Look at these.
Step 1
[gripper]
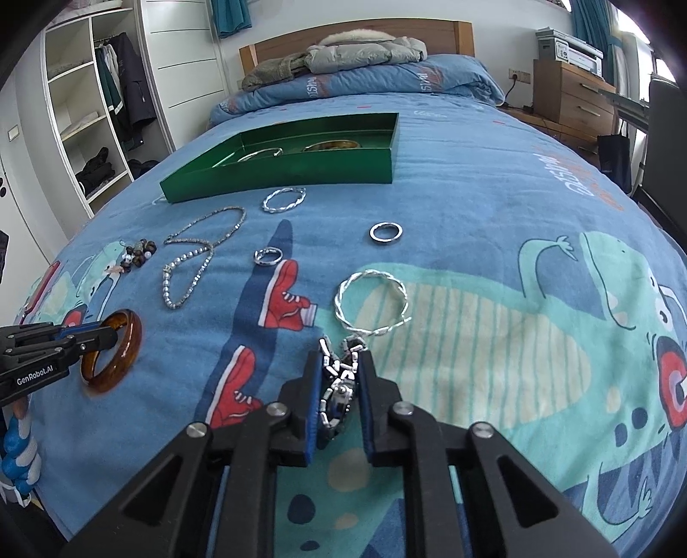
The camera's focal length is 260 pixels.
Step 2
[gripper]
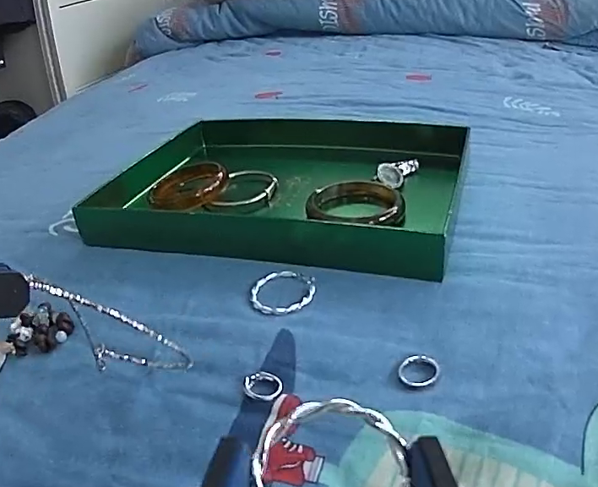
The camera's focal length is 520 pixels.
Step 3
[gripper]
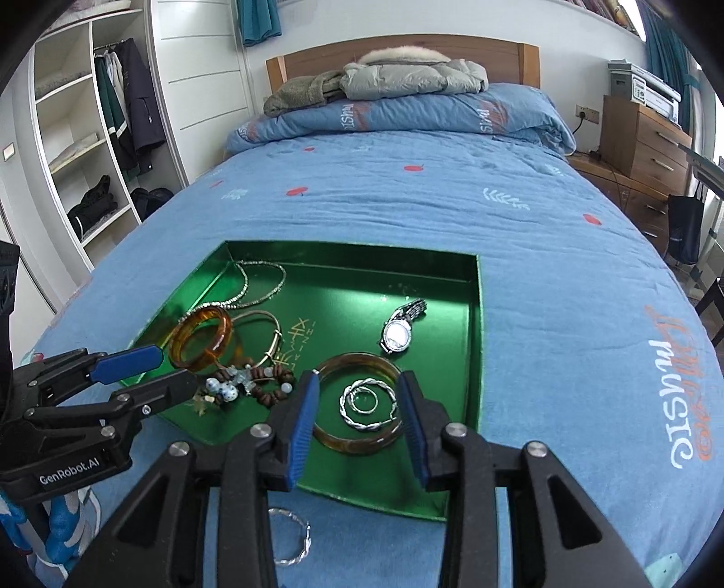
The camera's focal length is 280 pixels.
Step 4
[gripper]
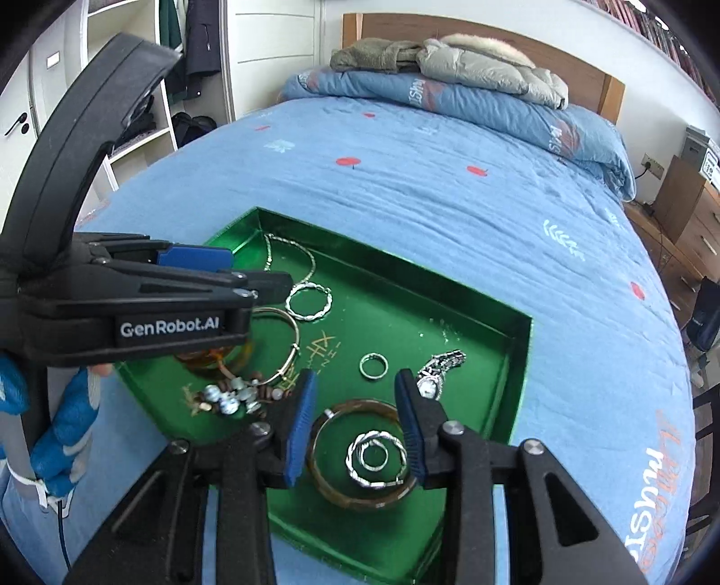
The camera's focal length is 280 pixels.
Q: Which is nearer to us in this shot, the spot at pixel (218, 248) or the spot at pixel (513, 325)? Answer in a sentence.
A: In this photo, of the spot at pixel (218, 248) and the spot at pixel (513, 325), the one closer to the camera is the spot at pixel (218, 248).
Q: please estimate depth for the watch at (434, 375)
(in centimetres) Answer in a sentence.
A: Measured from the camera, the watch at (434, 375) is 18.3 centimetres away.
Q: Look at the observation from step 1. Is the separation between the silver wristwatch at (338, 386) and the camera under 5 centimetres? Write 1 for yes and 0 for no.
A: 0
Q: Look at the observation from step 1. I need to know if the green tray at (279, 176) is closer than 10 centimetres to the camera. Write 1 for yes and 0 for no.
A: 0
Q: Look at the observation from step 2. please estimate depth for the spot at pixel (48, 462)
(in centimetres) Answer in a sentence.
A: The distance from the camera to the spot at pixel (48, 462) is 23.3 centimetres.
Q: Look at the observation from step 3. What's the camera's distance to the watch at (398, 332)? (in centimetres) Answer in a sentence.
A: In camera coordinates, the watch at (398, 332) has a depth of 21.0 centimetres.
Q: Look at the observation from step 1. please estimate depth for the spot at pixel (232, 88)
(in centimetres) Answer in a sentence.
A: The spot at pixel (232, 88) lies at roughly 147.9 centimetres from the camera.
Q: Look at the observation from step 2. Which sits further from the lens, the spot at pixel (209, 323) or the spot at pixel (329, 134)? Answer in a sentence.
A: Of the spot at pixel (329, 134) and the spot at pixel (209, 323), the one sitting further away is the spot at pixel (329, 134).
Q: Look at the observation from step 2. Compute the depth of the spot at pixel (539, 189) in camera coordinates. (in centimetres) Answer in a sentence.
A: The camera sees the spot at pixel (539, 189) at a depth of 42.3 centimetres.
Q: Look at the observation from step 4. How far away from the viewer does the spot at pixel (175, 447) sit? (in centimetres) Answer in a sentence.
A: Relative to the camera, the spot at pixel (175, 447) sits at a depth of 6.1 centimetres.
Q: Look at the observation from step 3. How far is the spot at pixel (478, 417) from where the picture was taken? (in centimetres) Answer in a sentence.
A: By my estimate, the spot at pixel (478, 417) is 13.3 centimetres from the camera.
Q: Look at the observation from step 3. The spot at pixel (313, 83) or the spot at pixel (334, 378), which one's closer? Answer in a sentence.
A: Measured from the camera, the closer of the spot at pixel (334, 378) and the spot at pixel (313, 83) is the spot at pixel (334, 378).
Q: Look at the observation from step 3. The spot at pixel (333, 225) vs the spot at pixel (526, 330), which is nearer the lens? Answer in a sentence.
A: Of the spot at pixel (333, 225) and the spot at pixel (526, 330), nearest the camera position is the spot at pixel (526, 330).
